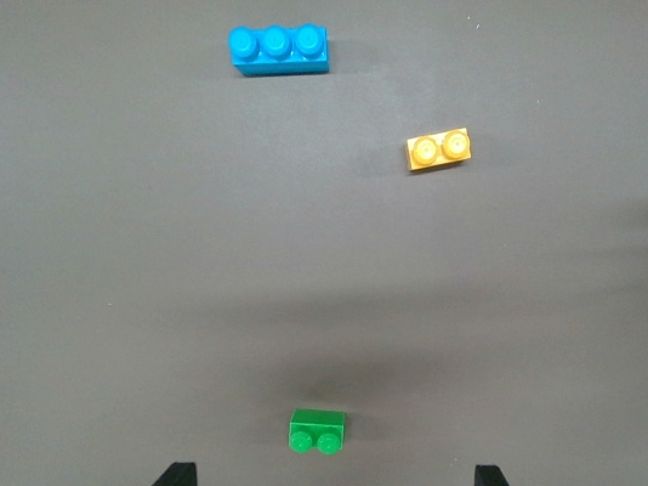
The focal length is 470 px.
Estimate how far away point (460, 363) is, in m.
0.569
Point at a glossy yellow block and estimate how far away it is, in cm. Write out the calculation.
Position in the image: (449, 146)
Edges: (408, 155), (470, 142)
Size in pixels = sqrt((470 - 408)^2 + (155 - 142)^2) = 63 px
Physical size ≈ 6.4 cm
Depth = focal length * physical size / size in pixels = 470 * 6.4 / 63 = 47.7 cm
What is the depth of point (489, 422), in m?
0.587
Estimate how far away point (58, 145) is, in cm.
50.4
